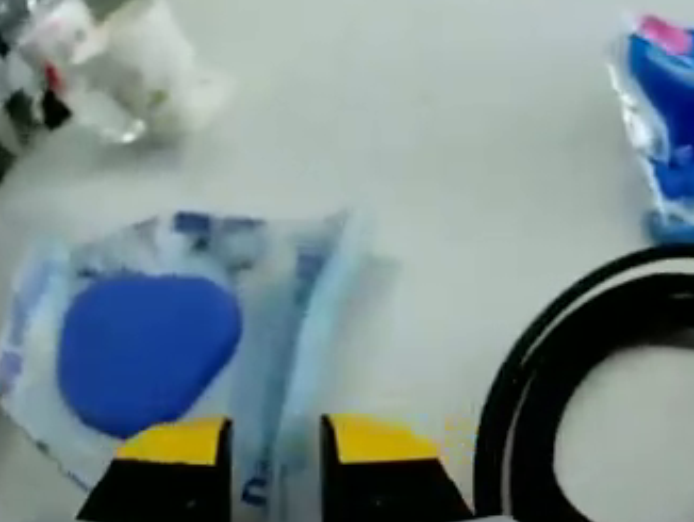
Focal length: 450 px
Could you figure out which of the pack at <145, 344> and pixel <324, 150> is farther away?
pixel <324, 150>
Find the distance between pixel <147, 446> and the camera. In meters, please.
0.082m
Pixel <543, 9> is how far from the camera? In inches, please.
7.5in
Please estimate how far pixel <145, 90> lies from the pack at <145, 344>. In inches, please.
5.8in
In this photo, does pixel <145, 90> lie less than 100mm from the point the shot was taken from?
no
